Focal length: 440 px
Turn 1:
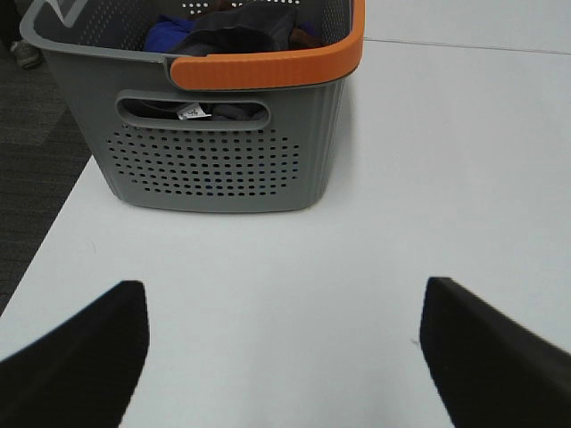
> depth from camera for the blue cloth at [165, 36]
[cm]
Approximately 54.7 centimeters
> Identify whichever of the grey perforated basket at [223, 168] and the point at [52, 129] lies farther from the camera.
The point at [52, 129]
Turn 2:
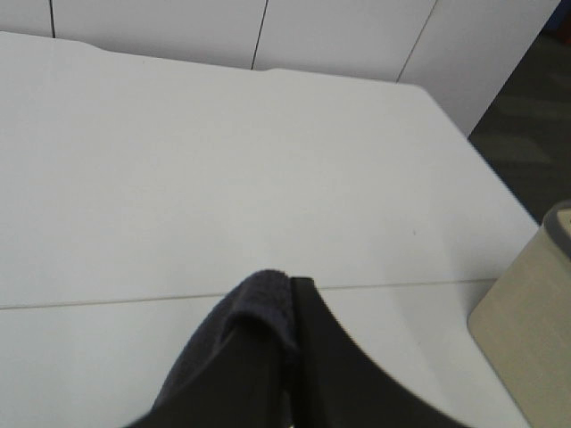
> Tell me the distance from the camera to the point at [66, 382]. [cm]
Approximately 43.1 centimeters
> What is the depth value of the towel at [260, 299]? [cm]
Approximately 10.2 centimeters
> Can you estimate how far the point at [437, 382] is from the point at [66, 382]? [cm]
Approximately 40.4 centimeters
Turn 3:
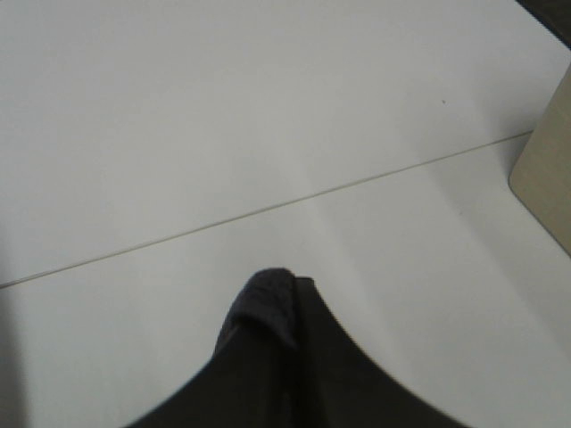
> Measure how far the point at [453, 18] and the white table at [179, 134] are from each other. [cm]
Approximately 53.3 centimeters
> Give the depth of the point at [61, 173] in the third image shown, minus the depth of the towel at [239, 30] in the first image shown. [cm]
12.3 centimeters
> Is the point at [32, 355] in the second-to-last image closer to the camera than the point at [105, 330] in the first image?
No
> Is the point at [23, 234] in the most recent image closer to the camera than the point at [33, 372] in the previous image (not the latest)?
No
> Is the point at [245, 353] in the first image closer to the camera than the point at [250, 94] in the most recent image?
Yes
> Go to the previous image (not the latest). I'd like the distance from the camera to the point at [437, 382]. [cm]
Approximately 52.3 centimeters
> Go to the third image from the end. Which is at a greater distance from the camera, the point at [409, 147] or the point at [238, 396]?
The point at [409, 147]
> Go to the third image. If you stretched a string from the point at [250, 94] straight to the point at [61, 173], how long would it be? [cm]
Approximately 29.3 centimeters
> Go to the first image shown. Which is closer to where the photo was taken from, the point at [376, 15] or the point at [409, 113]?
The point at [409, 113]
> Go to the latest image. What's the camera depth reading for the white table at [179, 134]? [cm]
Approximately 63.9 centimeters
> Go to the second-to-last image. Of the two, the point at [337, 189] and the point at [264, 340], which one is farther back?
The point at [337, 189]
